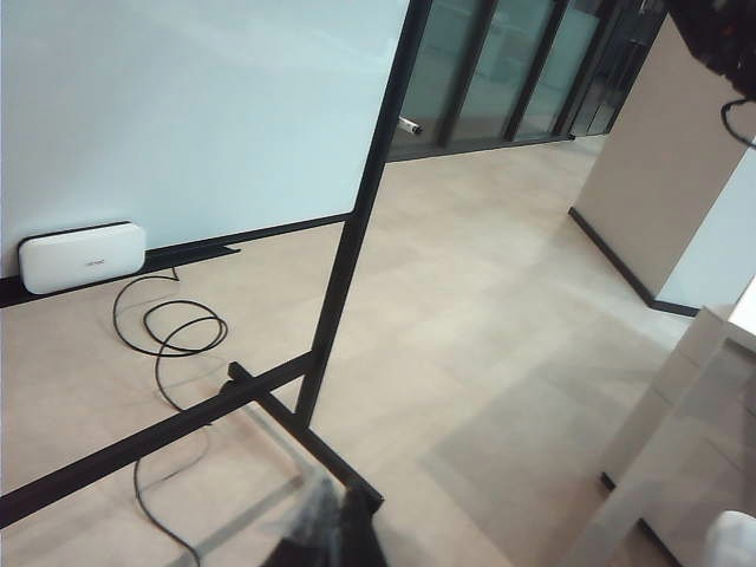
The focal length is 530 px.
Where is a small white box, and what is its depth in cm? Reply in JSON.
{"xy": [69, 259], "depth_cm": 57.2}
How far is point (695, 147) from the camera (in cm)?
256.5
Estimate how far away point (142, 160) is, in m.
0.61
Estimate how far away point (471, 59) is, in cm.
361.8
